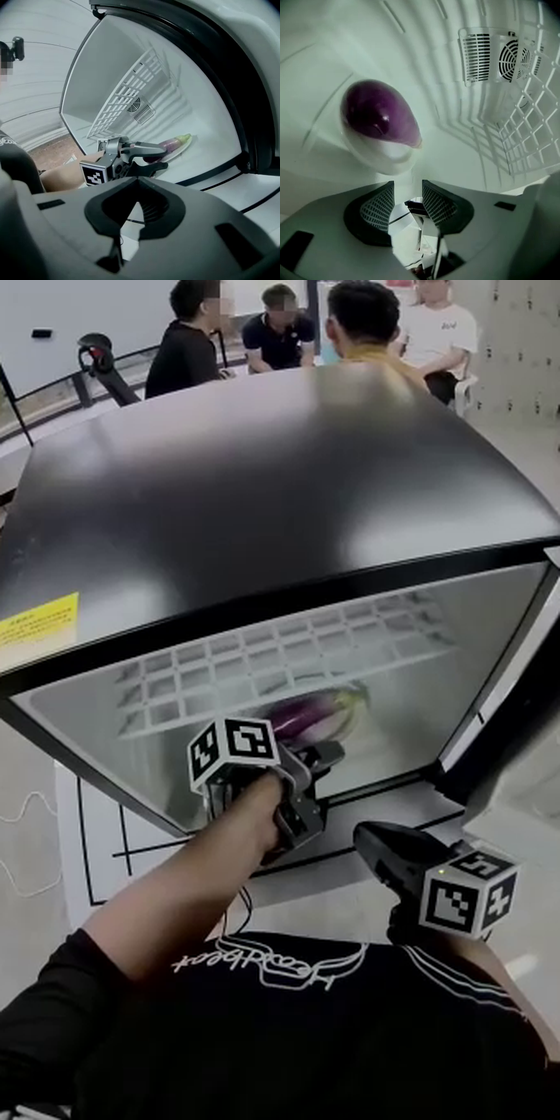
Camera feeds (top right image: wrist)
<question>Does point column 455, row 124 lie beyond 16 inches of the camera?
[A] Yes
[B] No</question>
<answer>B</answer>
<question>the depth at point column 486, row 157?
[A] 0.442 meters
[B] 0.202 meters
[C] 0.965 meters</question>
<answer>B</answer>
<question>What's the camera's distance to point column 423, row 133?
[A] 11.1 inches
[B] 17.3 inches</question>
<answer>A</answer>
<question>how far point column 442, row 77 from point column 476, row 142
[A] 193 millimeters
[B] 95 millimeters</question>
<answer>A</answer>
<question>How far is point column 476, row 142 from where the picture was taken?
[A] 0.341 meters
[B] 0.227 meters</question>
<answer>B</answer>
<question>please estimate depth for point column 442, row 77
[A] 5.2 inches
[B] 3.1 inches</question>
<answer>A</answer>
